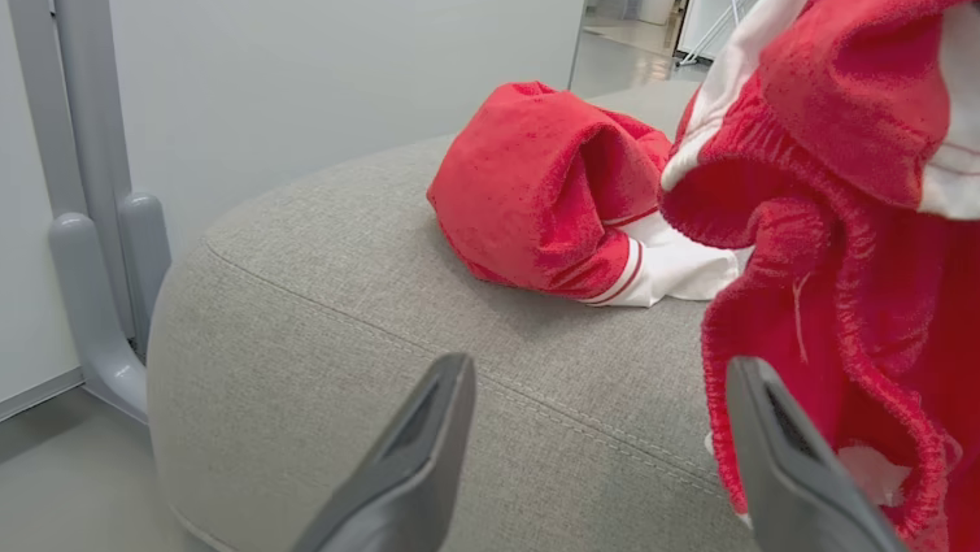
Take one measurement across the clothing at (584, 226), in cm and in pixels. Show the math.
Real size ≈ 9.4 cm
Edge pixels: (562, 296), (620, 114)
Apparent size = √((620 − 562)² + (296 − 114)²) = 191 px
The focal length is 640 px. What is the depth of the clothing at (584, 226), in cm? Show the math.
Distance = focal length × real size / apparent size = 640 × 9.4 / 191 = 31.5 cm
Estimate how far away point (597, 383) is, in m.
0.329
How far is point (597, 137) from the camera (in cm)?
30.6
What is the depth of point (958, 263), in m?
0.172
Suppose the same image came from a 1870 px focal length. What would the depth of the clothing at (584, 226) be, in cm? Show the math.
Distance = focal length × real size / apparent size = 1870 × 9.4 / 191 = 92.0 cm
